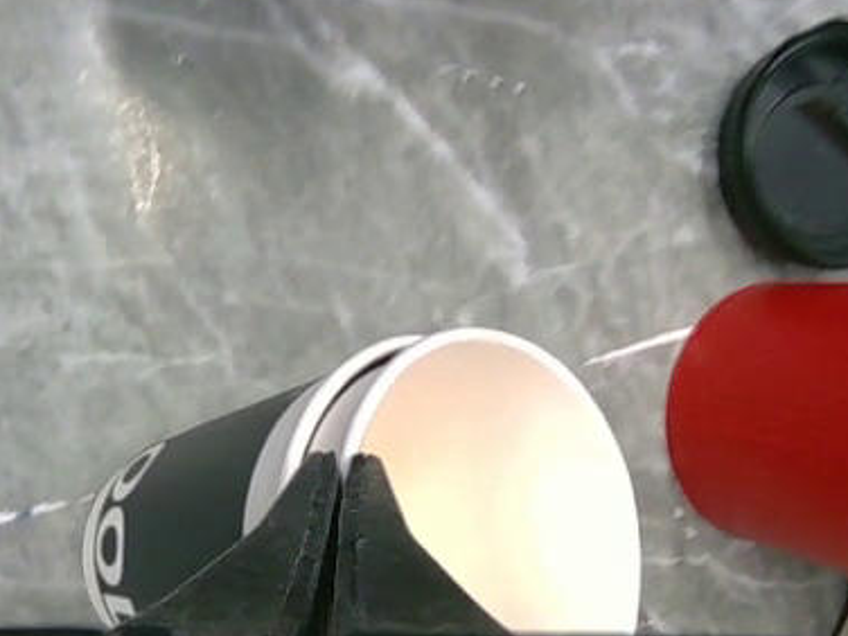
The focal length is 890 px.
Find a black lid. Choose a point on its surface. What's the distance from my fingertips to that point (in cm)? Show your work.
Where the fingertips would meet: pixel (343, 472), depth: about 14.9 cm
Black lid: pixel (842, 129), depth: about 33.9 cm
Ahead = object depth - fingertip depth = 33.9 - 14.9 = 19.0 cm
Right of the fingertips: about 18.5 cm
Down from the fingertips: about -10.8 cm
Distance = sqrt(ahead^2 + right^2 + down^2) = sqrt(19.0^2 + 18.5^2 + (-10.8)^2) = 28.6 cm
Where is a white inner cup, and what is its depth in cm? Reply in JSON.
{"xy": [497, 447], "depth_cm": 20.5}
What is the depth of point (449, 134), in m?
0.305
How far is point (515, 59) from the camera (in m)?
0.311
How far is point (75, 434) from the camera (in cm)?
26.9
